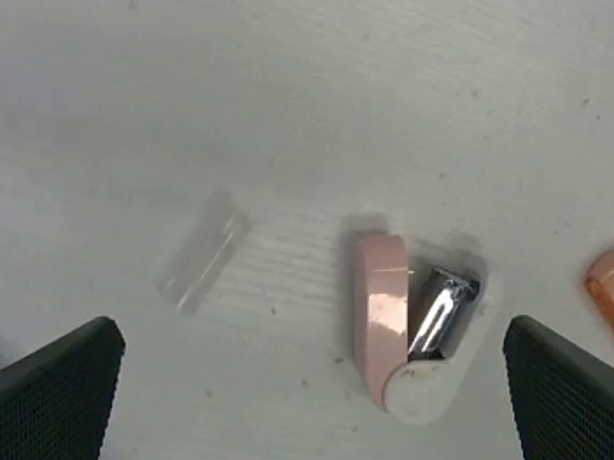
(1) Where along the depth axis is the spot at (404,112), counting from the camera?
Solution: around 240 mm
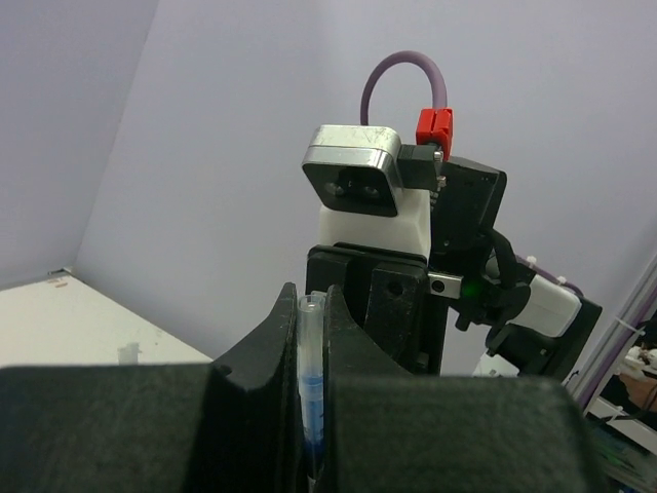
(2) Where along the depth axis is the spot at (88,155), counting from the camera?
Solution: around 805 mm
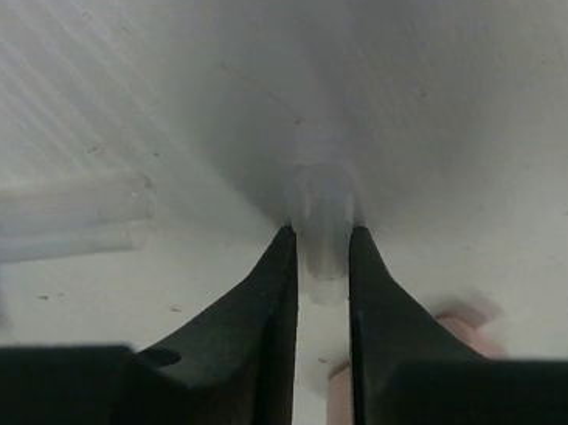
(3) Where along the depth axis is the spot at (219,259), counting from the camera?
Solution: around 159 mm
